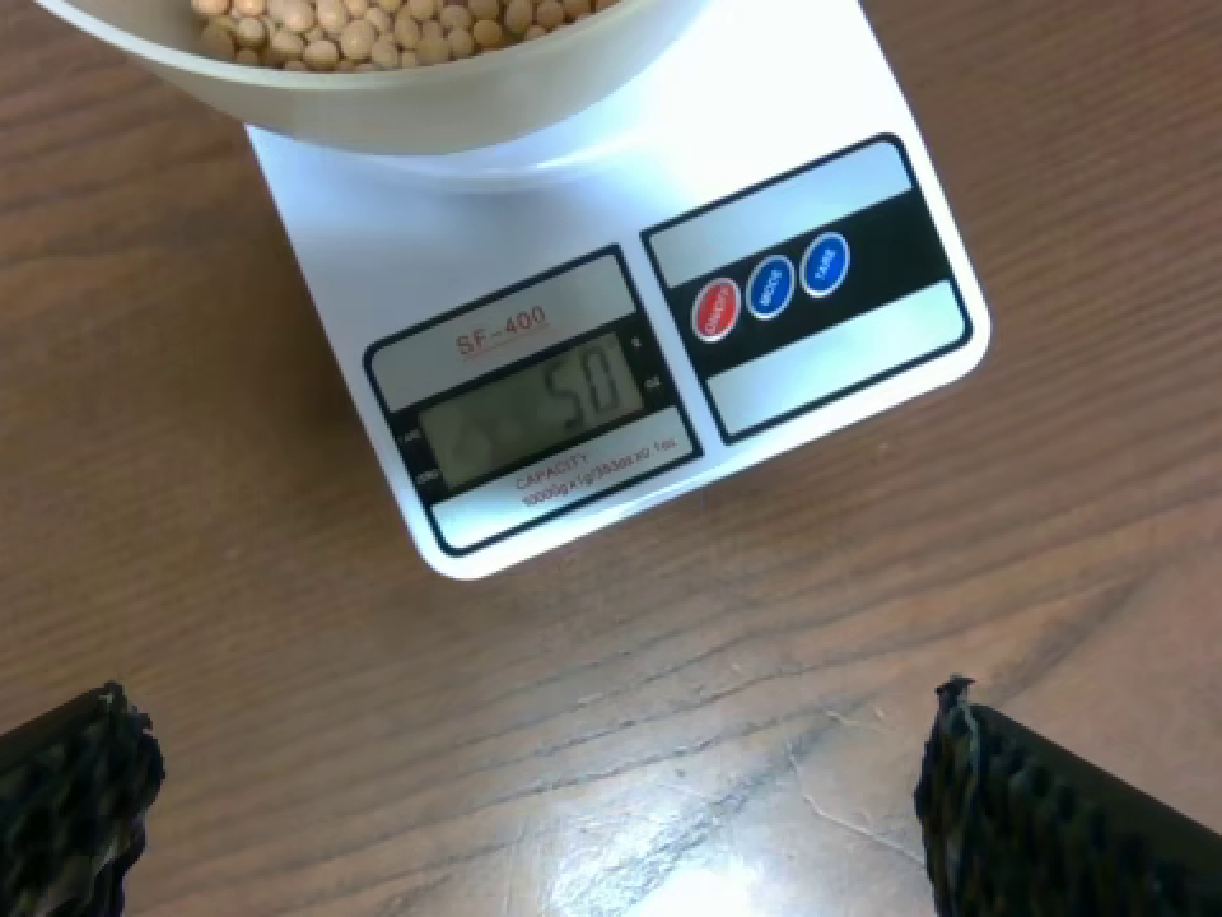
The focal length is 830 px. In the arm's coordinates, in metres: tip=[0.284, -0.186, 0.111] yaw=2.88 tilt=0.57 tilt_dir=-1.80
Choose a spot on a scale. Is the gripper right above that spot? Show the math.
Scale: at (647, 291)
Where the gripper would land: (548, 641)
Gap right in the picture ≈ 0.023 m
Gap up in the picture ≈ 0.085 m
Picture right, in the arm's axes = (cos(yaw), sin(yaw)) = (cos(2.88), sin(2.88)) = (-0.966, 0.259)
Picture up, in the arm's axes = (-sin(yaw), cos(yaw)) = (-0.259, -0.966)
Move = gap right × picture right + gap up × picture up = 0.023 × (-0.966, 0.259) + 0.085 × (-0.259, -0.966) = (-0.044, -0.076) m
Target = tip + move = (0.284, -0.186) + (-0.044, -0.076) = (0.240, -0.262) m
Length of the move = √((-0.044)² + (-0.076)²) = 0.088 m
Lined up (within 0.02 m)? 0.088 ≥ 0.02, so no
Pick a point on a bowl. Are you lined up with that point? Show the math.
Bowl: at (454, 105)
Where the gripper would land: (548, 641)
Gap right in the picture ≈ -0.014 m
Gap up in the picture ≈ 0.092 m
Picture right, in the arm's axes = (cos(yaw), sin(yaw)) = (cos(2.88), sin(2.88)) = (-0.966, 0.259)
Picture up, in the arm's axes = (-sin(yaw), cos(yaw)) = (-0.259, -0.966)
Move = gap right × picture right + gap up × picture up = -0.014 × (-0.966, 0.259) + 0.092 × (-0.259, -0.966) = (-0.010, -0.092) m
Target = tip + move = (0.284, -0.186) + (-0.010, -0.092) = (0.274, -0.278) m
Length of the move = √((-0.010)² + (-0.092)²) = 0.093 m
Lined up (within 0.02 m)? 0.093 ≥ 0.02, so no
